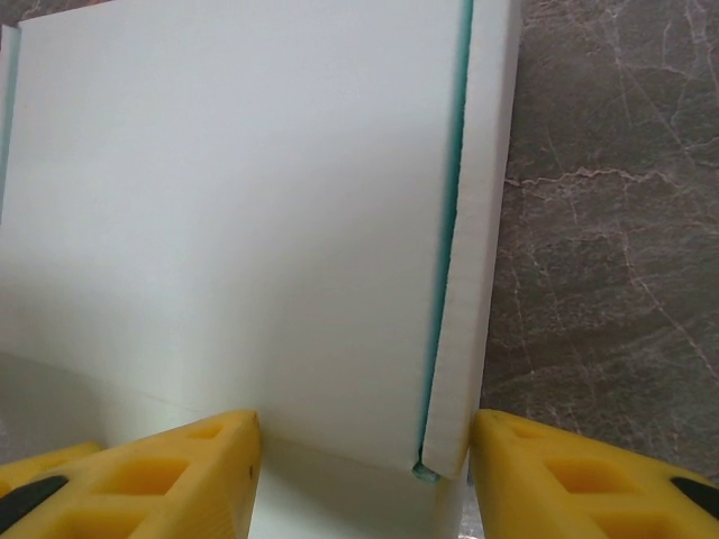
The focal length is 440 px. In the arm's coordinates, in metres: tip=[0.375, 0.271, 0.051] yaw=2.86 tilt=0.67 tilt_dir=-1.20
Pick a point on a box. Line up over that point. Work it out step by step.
Box: pixel (225, 225)
Where the gripper would land: (365, 430)
Gap right in the image ≈ -0.031 m
Gap up in the image ≈ 0.045 m
Image right, in the arm's axes = (cos(yaw), sin(yaw)) = (cos(2.86), sin(2.86)) = (-0.961, 0.278)
Image up, in the arm's axes = (-sin(yaw), cos(yaw)) = (-0.278, -0.961)
Move = gap right · image right + gap up · image up = -0.031 · (-0.961, 0.278) + 0.045 · (-0.278, -0.961) = (0.017, -0.052) m
Goal = tip + move = (0.375, 0.271) + (0.017, -0.052) = (0.392, 0.219) m
Distance to move = √(0.017² + (-0.052)²) = 0.055 m
Lined up before the move (within 0.02 m)? 0.055 ≥ 0.02, so no
